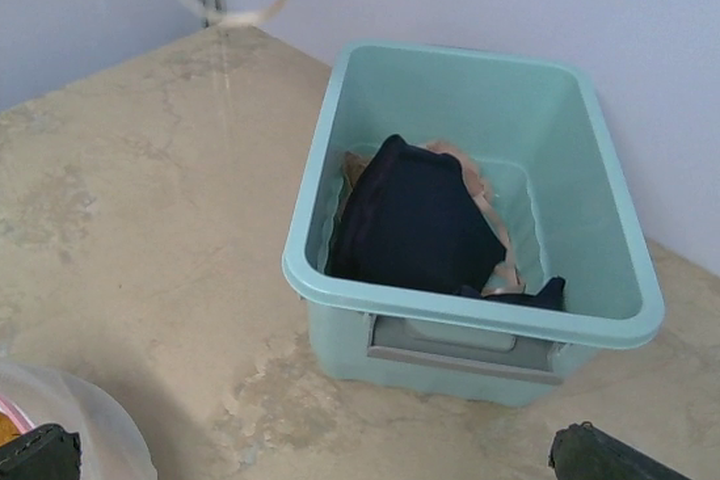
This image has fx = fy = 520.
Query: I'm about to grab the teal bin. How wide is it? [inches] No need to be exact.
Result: 8 in
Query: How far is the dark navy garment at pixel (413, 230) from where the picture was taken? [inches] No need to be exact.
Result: 17 in
